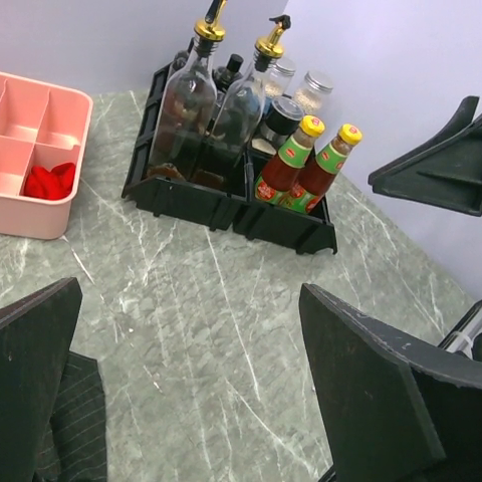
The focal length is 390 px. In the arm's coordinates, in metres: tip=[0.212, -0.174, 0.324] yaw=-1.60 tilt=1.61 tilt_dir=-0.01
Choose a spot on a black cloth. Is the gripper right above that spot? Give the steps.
Black cloth: pixel (72, 456)
Where the gripper would land: (96, 466)
Offset right in the image ≈ -0.023 m
Offset up in the image ≈ 0.006 m
Image right, in the arm's axes = (cos(yaw), sin(yaw)) = (cos(-1.60), sin(-1.60)) = (-0.029, -1.000)
Image up, in the arm's axes = (-sin(yaw), cos(yaw)) = (1.000, -0.029)
Move = offset right × image right + offset up × image up = -0.023 × (-0.029, -1.000) + 0.006 × (1.000, -0.029) = (0.007, 0.023) m
Target = tip + move = (0.212, -0.174) + (0.007, 0.023) = (0.219, -0.151) m
Length of the move = √(0.007² + 0.023²) = 0.024 m
Lined up (within 0.02 m)? 0.024 ≥ 0.02, so no
